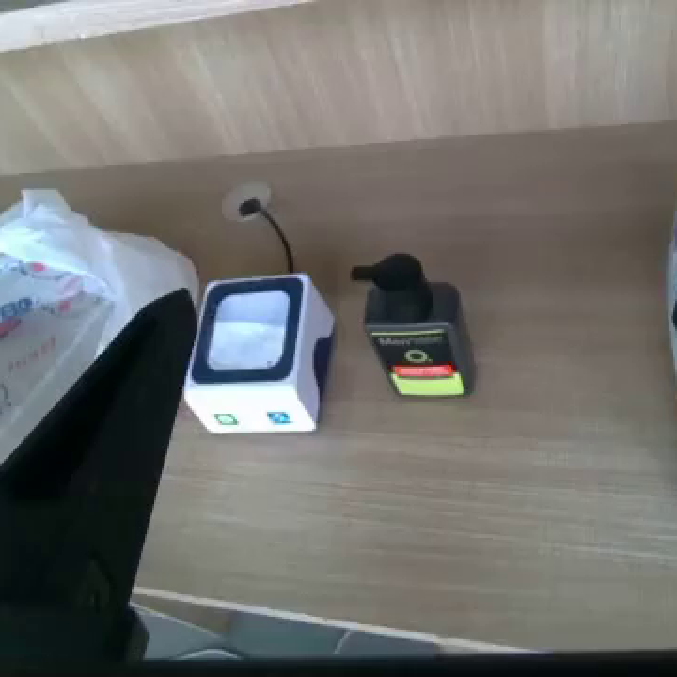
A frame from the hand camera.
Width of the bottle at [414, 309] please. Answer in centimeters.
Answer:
6.3 cm
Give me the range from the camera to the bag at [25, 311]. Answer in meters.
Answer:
0.598 m
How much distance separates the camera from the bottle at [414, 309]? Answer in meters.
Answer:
0.396 m
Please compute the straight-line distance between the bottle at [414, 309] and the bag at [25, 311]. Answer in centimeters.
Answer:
42.0 cm
